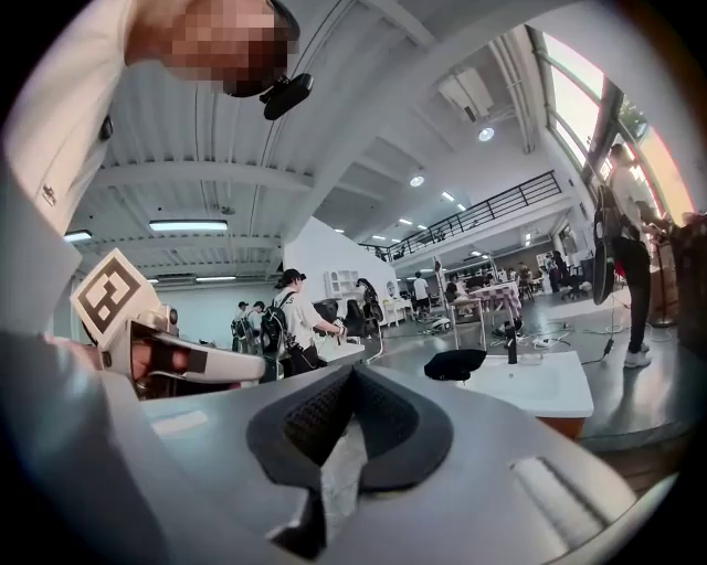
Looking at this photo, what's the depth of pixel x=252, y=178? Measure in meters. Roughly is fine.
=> 1.54
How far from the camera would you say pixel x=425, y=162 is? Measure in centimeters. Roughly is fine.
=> 552
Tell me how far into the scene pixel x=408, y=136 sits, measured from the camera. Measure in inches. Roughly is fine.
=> 170
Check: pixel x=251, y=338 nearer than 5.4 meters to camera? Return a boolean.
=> true
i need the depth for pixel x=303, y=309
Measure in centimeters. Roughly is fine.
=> 140
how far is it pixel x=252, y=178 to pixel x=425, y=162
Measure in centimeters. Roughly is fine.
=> 668
